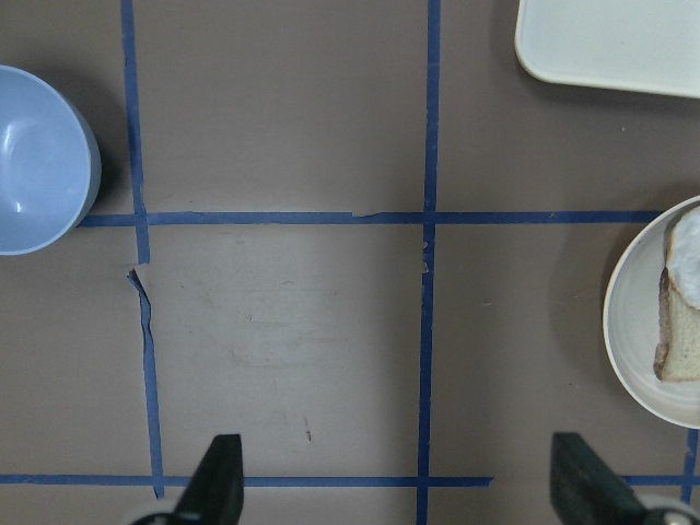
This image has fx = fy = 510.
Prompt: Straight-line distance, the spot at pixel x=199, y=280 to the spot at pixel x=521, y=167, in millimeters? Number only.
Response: 284

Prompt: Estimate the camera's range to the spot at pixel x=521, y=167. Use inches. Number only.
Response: 16.3

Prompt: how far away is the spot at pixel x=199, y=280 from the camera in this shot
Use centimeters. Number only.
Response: 43.2

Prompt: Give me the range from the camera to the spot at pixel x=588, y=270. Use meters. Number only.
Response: 0.428

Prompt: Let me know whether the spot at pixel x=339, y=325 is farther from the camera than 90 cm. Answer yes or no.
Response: no

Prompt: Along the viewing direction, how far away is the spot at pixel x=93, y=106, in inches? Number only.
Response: 16.1

